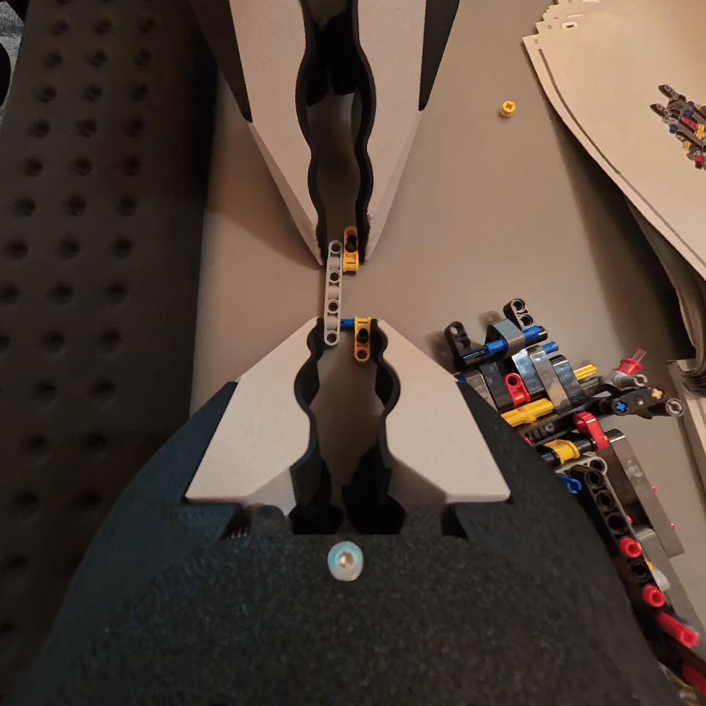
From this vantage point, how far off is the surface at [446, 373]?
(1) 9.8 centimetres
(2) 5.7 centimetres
1
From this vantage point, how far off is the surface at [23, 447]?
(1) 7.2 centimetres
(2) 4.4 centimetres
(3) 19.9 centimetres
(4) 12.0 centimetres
4
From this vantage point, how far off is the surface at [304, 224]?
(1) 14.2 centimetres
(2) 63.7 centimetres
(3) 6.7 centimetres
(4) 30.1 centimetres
1
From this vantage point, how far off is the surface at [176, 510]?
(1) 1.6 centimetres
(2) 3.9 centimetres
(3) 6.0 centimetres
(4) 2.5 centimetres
3
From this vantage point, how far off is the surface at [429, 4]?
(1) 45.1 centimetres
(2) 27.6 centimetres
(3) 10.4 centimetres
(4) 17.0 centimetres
3
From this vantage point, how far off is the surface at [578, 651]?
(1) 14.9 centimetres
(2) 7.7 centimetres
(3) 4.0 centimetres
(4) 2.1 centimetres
3
